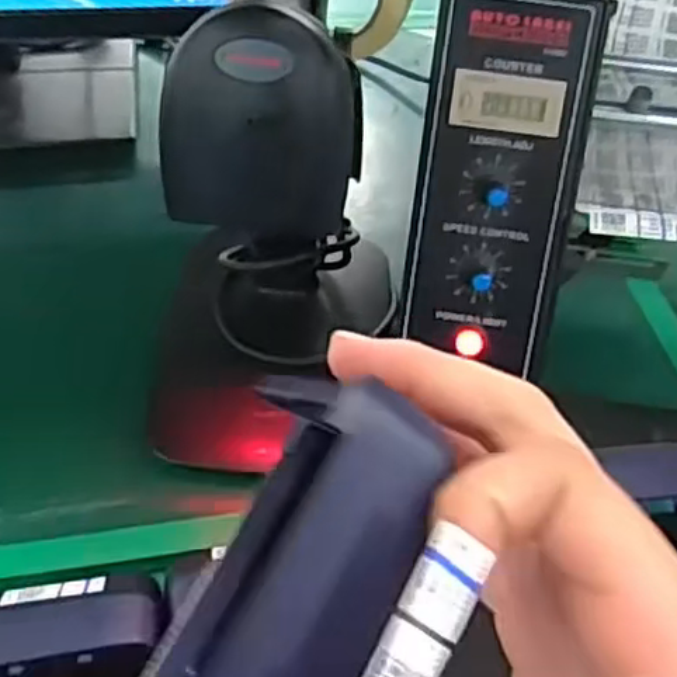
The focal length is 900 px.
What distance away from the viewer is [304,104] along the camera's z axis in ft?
0.999

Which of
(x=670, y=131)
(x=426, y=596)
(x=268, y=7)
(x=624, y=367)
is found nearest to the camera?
(x=426, y=596)

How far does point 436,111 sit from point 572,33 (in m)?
0.066

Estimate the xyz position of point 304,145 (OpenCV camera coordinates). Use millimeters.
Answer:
(-12, -68, 313)

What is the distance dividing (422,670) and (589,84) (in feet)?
0.964

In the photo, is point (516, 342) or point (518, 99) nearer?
point (518, 99)

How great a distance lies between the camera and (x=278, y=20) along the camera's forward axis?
0.293 m

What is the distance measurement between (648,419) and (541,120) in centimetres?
19.9

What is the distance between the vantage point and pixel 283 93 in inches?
11.84

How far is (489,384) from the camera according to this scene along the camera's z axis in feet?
0.619

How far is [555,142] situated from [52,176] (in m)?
0.408

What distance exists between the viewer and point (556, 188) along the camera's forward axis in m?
0.395

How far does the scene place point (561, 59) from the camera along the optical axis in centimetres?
37.2

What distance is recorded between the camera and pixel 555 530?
0.163 meters

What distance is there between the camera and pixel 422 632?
0.491ft

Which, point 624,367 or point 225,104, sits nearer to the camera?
point 225,104

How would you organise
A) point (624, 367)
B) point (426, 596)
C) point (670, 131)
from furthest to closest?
point (624, 367) → point (670, 131) → point (426, 596)

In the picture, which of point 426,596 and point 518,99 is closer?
point 426,596

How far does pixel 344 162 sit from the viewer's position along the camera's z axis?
32.4 centimetres

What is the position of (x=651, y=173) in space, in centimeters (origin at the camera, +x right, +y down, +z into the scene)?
(14.8, -7.8, 41.3)

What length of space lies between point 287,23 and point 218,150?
1.95 inches

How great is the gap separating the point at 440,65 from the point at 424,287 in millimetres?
102

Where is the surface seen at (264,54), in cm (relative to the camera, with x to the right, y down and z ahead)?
(-2.4, -9.5, 29.5)
